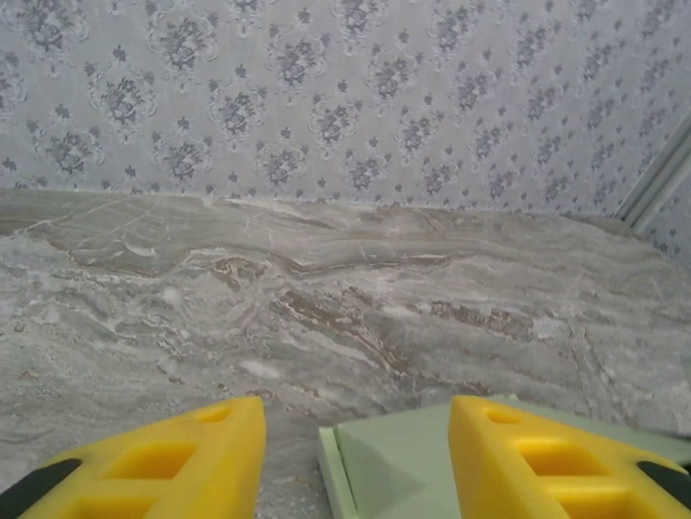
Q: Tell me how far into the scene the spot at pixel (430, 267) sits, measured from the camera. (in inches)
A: Around 20.0 in.
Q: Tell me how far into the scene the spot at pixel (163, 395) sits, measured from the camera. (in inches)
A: Around 12.1 in.
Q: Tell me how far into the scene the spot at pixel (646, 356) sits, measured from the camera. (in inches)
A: Around 18.5 in.
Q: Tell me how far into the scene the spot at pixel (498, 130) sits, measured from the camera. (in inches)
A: Around 23.5 in.
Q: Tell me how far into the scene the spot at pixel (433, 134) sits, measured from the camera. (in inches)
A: Around 22.5 in.
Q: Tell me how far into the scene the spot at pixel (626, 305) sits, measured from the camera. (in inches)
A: Around 21.3 in.
